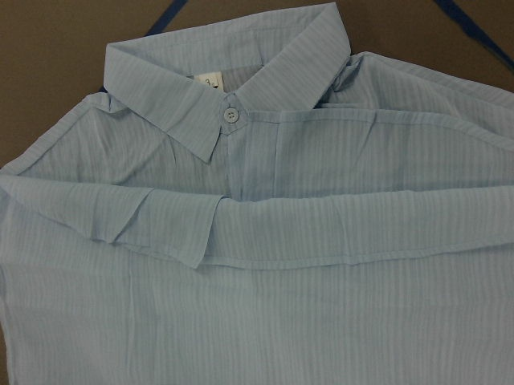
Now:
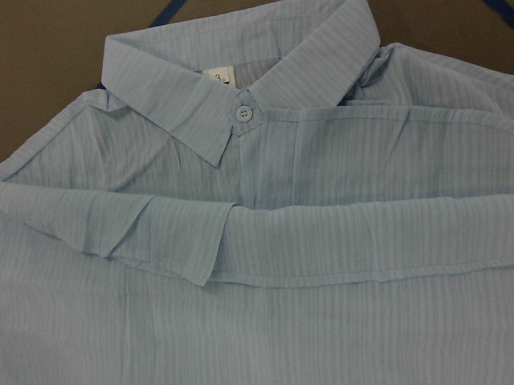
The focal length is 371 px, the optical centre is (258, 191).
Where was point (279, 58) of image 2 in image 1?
[262, 64]
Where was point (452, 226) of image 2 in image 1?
[414, 216]
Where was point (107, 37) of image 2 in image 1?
[107, 45]
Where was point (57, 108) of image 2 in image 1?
[64, 109]
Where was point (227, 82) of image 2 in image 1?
[216, 86]
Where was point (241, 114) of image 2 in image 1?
[228, 115]
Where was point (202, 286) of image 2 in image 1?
[196, 269]
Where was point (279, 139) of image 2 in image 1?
[263, 139]
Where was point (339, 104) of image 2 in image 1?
[315, 107]
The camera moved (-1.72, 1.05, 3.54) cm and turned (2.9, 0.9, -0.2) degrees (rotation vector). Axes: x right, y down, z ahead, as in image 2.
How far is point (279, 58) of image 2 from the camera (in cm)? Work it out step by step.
In image 1: (262, 64)
Lens distortion: small
With the camera's turn undone = (262, 64) rotated by (-2.9, -0.9, 0.2) degrees = (257, 85)
Disparity in y = 85 - 58 = 27 px
Pixels from centre = 85 - 191 = -106 px
Depth = (focal length * move down - pixels from centre * move ahead) / disparity = (371 * 1.05 - (-106) * 3.54) / 27 = (389.55 - (-375.24)) / 27 = 764.79 / 27 = 28.3 cm
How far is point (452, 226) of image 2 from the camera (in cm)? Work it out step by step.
In image 1: (414, 216)
Lens distortion: small
With the camera's turn undone = (414, 216) rotated by (-2.9, -0.9, 0.2) degrees = (408, 235)
Disparity in x = 408 - 452 = -44 px
Pixels from centre = 408 - 258 = 150 px
Depth = (focal length * move right - pixels from centre * move ahead) / disparity = (371 * (-1.72) - 150 * 3.54) / (-44) = (-638.12 - 531) / (-44) = -1169.12 / (-44) = 26.6 cm
